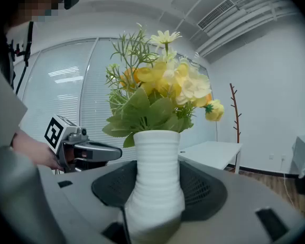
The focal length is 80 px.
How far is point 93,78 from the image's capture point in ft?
2.536

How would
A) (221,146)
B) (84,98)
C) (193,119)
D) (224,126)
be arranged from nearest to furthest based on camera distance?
(84,98)
(221,146)
(193,119)
(224,126)

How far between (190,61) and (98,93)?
6.059 ft

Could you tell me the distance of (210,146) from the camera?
3.093 feet

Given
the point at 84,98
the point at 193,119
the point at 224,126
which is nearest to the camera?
the point at 84,98

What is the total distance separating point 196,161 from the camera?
61.4 centimetres

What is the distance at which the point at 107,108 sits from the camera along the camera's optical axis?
810mm

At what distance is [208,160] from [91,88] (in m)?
1.419

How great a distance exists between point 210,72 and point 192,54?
69.8 centimetres

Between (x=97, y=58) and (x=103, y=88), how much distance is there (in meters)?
0.498

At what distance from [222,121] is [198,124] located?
949 mm

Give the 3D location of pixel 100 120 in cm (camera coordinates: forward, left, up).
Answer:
(77.7, 55.4, 1.6)

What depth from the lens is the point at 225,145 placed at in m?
0.837

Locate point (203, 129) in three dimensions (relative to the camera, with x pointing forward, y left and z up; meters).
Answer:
(1.288, -0.930, -0.128)

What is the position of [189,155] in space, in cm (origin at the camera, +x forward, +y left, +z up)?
(78.2, -40.3, -36.8)

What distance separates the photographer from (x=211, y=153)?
2.308ft

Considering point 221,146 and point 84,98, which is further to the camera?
point 221,146

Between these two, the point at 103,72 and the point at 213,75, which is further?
the point at 213,75

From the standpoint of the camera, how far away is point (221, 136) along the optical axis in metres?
1.485

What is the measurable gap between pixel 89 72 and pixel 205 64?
2.553 m

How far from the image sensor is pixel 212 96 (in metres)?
1.492

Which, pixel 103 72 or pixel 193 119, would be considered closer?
pixel 103 72

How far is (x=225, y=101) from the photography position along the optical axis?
1.476m
